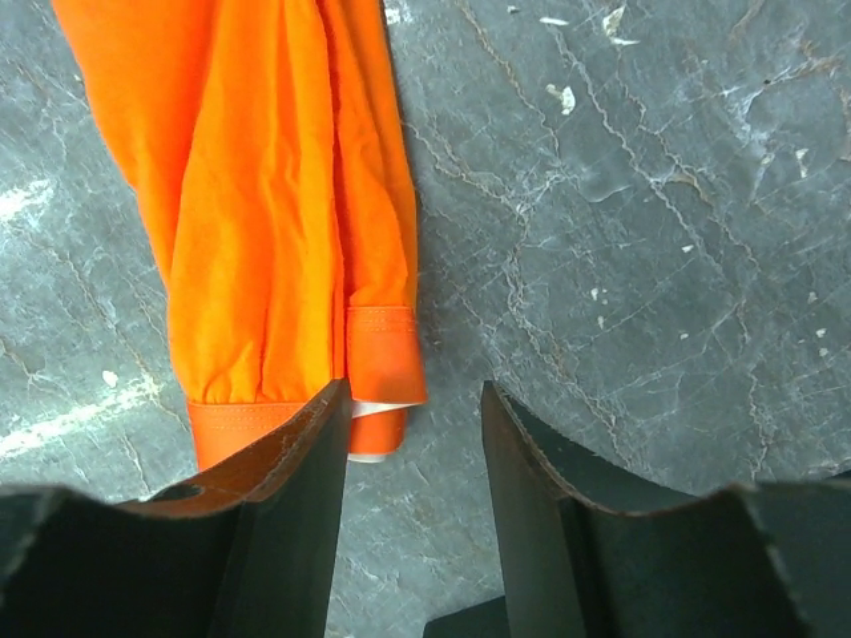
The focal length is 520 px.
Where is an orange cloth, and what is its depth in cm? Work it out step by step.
Position in the image: (246, 120)
Endpoints: (146, 229), (404, 151)
Apparent size = √((404 - 146)² + (229 - 151)²) = 270 px
Actual size ≈ 8.7 cm
Distance from the camera = focal length · actual size / apparent size = 520 · 8.7 / 270 = 16.8 cm
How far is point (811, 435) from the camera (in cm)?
18.7
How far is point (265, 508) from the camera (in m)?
0.067
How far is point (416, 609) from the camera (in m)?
0.228
